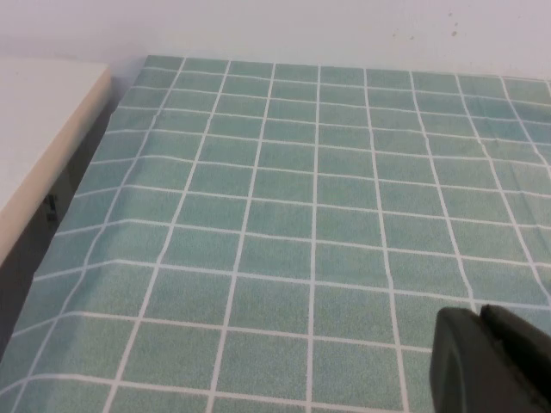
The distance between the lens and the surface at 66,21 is 55cm.
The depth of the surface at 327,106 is 51cm.
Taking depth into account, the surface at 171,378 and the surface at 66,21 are 43cm apart.
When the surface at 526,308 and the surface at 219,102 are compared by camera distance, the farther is the surface at 219,102.
